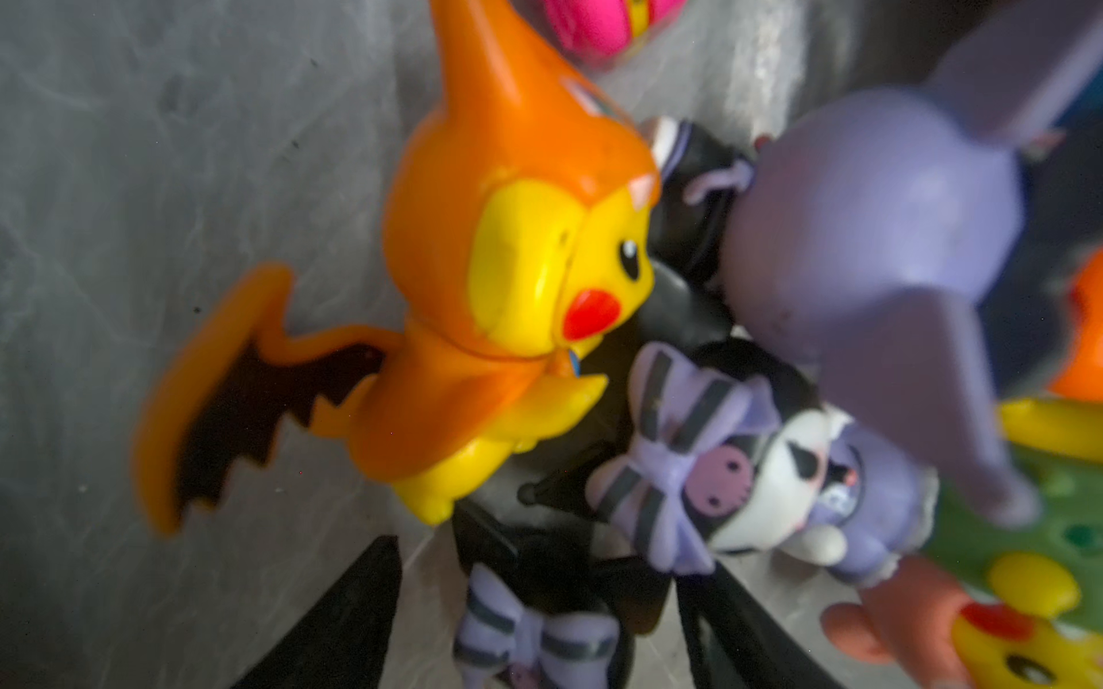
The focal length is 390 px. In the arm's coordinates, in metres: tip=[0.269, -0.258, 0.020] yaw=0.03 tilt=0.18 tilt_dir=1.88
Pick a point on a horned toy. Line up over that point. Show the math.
Horned toy: pixel (526, 633)
Going straight down, the gripper lands at: (540, 556)
Offset right in the image ≈ -0.002 m
Offset up in the image ≈ 0.004 m
Image right, in the arm's axes = (cos(yaw), sin(yaw)) = (cos(0.03), sin(0.03)) = (1.000, 0.030)
Image up, in the arm's axes = (-sin(yaw), cos(yaw)) = (-0.030, 1.000)
Move = offset right * image right + offset up * image up = -0.002 * (1.000, 0.030) + 0.004 * (-0.030, 1.000) = (-0.002, 0.004) m
New position = tip + move = (0.269, -0.258) + (-0.002, 0.004) = (0.267, -0.254) m
Length of the move = sqrt((-0.002)^2 + 0.004^2) = 0.004 m
Lined up already (within 0.02 m)? 0.004 < 0.02, so yes
